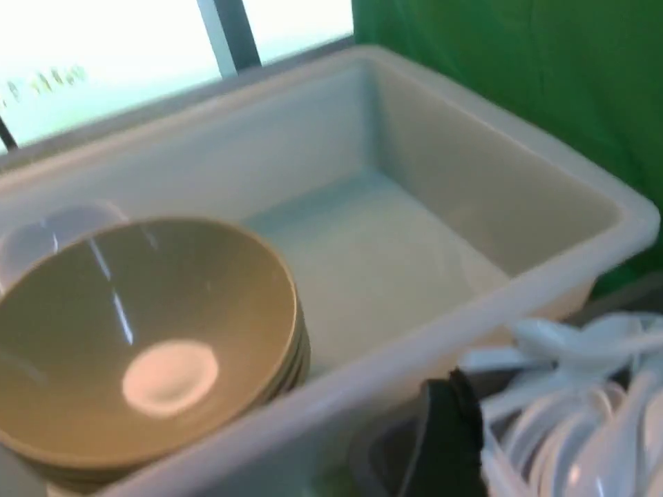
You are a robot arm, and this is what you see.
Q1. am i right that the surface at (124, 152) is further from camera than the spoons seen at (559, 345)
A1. Yep.

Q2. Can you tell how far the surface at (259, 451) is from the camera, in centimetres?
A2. Roughly 28.5 centimetres.

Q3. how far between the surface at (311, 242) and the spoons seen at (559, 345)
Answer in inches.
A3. Roughly 10.6 inches.

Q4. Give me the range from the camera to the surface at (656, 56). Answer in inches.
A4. Roughly 13.3 inches.

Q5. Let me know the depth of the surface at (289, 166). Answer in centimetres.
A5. Roughly 56.4 centimetres.

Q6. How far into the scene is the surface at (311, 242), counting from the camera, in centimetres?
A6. Roughly 55.0 centimetres.

